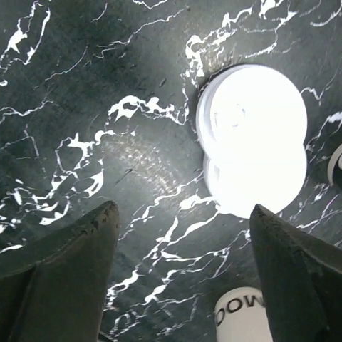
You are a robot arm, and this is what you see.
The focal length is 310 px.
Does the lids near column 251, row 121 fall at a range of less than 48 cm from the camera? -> Yes
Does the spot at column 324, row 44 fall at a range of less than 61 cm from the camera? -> Yes
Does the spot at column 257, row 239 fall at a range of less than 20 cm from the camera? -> Yes
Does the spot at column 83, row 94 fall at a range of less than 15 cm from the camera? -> No
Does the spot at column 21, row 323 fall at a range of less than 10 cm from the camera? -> Yes
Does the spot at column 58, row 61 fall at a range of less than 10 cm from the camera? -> No
